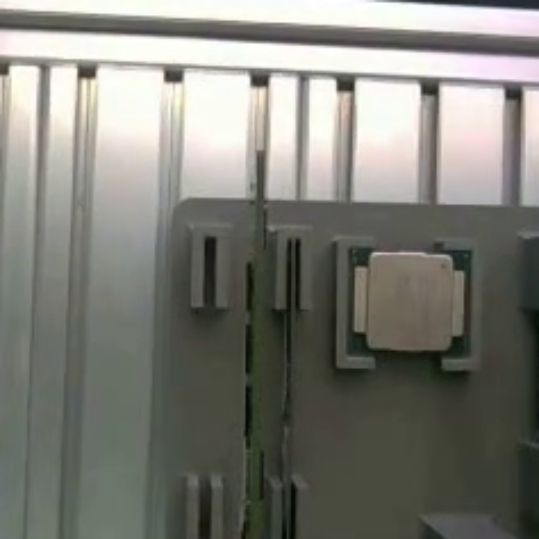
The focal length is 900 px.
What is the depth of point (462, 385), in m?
0.407
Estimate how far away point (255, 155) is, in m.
0.414
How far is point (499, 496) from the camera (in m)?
0.408
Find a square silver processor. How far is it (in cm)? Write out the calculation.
Location: (415, 301)
Edge pixels: (358, 302), (465, 302)
Span in the image = 465 − 358 = 107 px
Real span ≈ 4.8 cm
Depth = focal length × real span ÷ span in the image = 900 × 4.8 ÷ 107 = 40.4 cm
